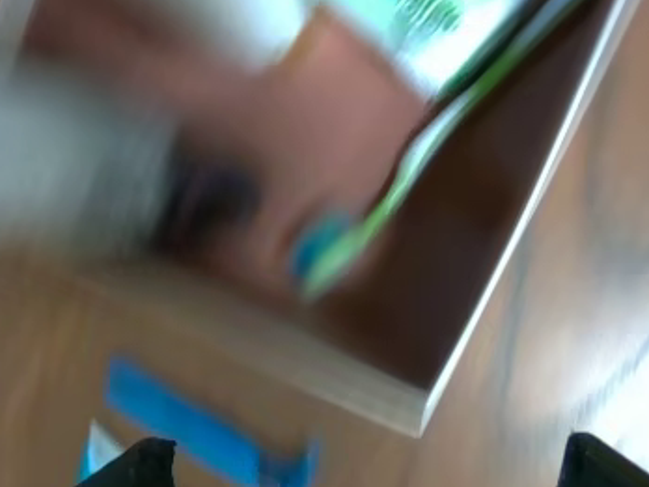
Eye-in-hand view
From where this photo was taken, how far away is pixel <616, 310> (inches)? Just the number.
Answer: 10.2
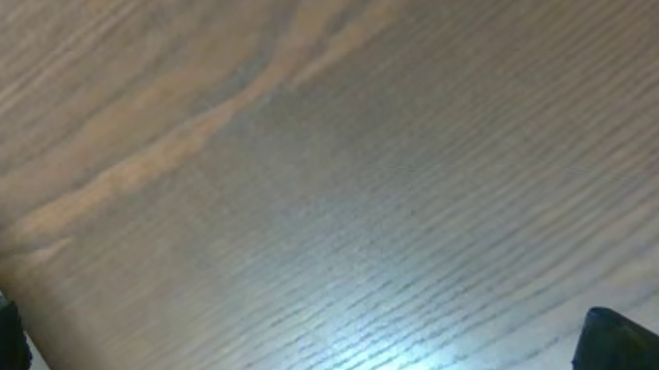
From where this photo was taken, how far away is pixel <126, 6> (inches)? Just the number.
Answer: 10.9
